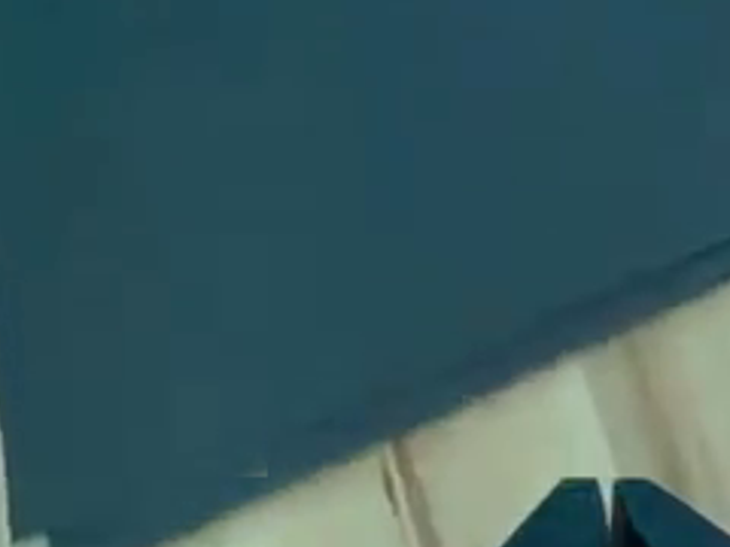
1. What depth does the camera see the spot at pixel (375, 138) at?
208 millimetres
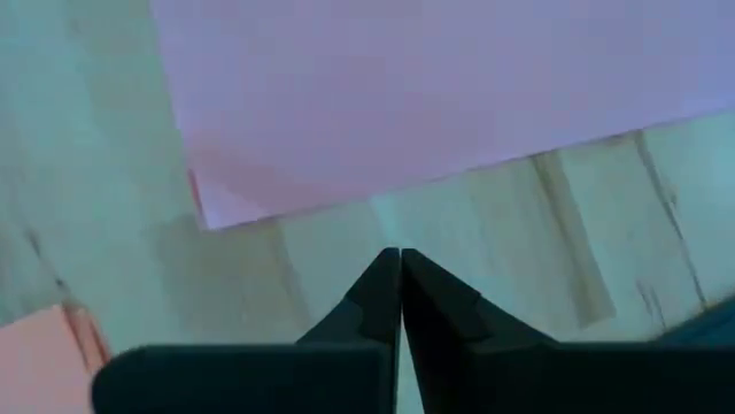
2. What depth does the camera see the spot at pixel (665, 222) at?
161 millimetres
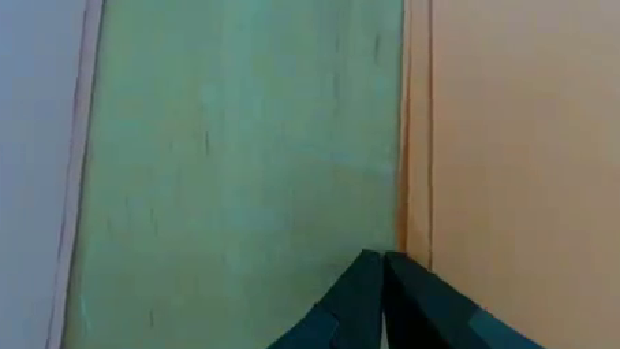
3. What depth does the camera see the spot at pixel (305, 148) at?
108 millimetres
